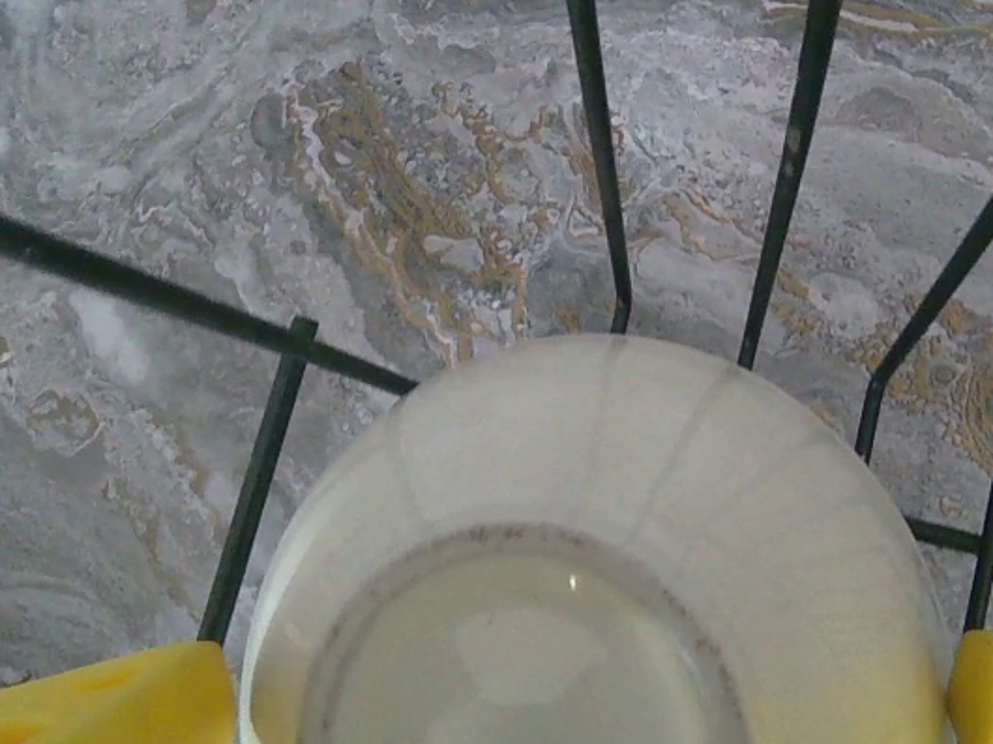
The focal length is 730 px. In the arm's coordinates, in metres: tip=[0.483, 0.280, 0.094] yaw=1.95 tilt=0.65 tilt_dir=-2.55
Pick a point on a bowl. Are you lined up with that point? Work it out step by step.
Bowl: pixel (600, 600)
Where the gripper would land, going straight down: (591, 673)
Offset right in the picture ≈ 0.004 m
Offset up in the picture ≈ 0.011 m
Picture right, in the arm's axes = (cos(yaw), sin(yaw)) = (cos(1.95), sin(1.95)) = (-0.370, 0.929)
Picture up, in the arm's axes = (-sin(yaw), cos(yaw)) = (-0.929, -0.370)
Move = offset right × picture right + offset up × picture up = 0.004 × (-0.370, 0.929) + 0.011 × (-0.929, -0.370) = (-0.012, 0.000) m
New position = tip + move = (0.483, 0.280) + (-0.012, 0.000) = (0.471, 0.280) m
Length of the move = √((-0.012)² + 0.000²) = 0.012 m
Lined up (within 0.02 m)? 0.012 < 0.02, so yes
